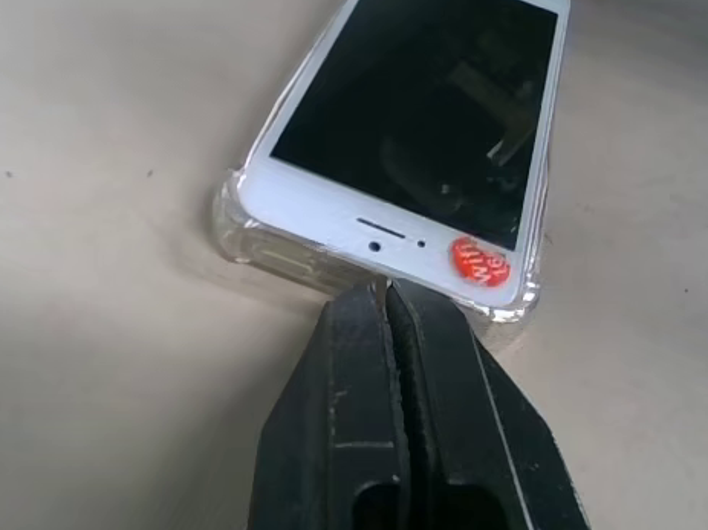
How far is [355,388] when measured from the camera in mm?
66

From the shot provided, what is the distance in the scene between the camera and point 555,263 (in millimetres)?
132

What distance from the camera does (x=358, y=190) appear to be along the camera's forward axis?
113mm

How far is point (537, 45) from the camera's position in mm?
157

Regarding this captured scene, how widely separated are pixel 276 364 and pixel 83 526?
0.038 m

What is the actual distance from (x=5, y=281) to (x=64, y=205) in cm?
1.8

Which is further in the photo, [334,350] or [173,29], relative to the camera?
[173,29]

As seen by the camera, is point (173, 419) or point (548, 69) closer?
point (173, 419)

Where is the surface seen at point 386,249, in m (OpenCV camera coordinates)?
(0.006, -0.003, 0.108)

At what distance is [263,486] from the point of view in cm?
5.9

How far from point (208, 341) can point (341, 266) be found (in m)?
0.026

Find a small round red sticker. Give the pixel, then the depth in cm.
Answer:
(482, 261), 11.2 cm

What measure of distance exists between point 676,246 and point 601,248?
0.79 inches

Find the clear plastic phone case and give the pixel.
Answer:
(239, 226)

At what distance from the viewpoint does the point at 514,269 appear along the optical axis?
11.2cm

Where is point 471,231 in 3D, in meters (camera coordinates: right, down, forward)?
(0.022, -0.006, 0.115)

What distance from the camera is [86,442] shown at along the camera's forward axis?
0.276 feet

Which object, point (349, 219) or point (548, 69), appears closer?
point (349, 219)

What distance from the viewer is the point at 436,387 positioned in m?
0.066
